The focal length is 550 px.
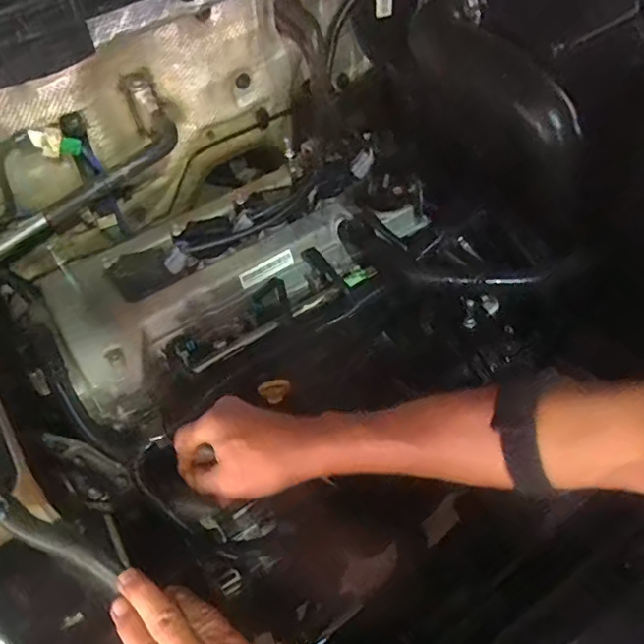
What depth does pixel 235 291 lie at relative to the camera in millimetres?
628

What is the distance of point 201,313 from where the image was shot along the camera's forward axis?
62.0cm

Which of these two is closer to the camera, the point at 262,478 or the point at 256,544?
the point at 262,478

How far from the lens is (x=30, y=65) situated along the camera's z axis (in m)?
0.607

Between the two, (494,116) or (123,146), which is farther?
(123,146)

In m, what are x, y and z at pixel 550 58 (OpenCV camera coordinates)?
(0.245, -0.283, 0.600)

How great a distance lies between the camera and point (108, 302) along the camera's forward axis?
0.615 metres

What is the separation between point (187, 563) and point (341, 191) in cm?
47.4

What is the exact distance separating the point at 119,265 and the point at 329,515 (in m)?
0.364

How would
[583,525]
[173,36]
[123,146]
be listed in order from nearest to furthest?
[583,525] → [173,36] → [123,146]

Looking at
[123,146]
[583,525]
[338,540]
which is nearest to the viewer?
[583,525]

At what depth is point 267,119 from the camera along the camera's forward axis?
0.959m

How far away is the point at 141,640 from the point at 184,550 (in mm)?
214

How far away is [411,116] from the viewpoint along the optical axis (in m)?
0.776

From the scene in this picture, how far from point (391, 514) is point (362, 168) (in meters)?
0.419

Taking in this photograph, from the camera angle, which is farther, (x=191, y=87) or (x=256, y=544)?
(x=191, y=87)

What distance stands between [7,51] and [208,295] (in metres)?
0.316

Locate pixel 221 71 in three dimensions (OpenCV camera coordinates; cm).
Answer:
(-15.1, -37.8, 85.2)

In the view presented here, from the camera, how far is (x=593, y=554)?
526mm

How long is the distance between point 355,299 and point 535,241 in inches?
9.64

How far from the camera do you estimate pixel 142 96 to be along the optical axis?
80.8 cm

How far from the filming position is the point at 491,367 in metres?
0.578

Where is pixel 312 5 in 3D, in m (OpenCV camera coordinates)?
(-0.015, -0.483, 0.865)
